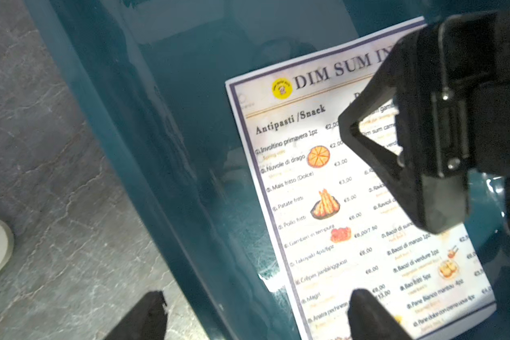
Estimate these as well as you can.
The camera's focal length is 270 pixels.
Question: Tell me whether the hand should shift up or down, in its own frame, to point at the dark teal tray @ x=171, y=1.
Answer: Up.

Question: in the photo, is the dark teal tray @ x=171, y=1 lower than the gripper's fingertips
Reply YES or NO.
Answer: NO.

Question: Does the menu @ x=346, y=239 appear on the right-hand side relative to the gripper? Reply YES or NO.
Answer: YES.

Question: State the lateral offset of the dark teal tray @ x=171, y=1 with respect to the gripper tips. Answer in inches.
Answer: Left: 2.0 inches.

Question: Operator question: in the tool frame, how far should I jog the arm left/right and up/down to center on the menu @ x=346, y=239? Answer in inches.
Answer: Right: 2.5 inches, down: 1.7 inches.

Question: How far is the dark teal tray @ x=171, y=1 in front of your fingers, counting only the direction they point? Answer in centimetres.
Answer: 13.0 centimetres.

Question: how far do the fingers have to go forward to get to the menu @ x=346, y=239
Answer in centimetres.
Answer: 7.7 centimetres.

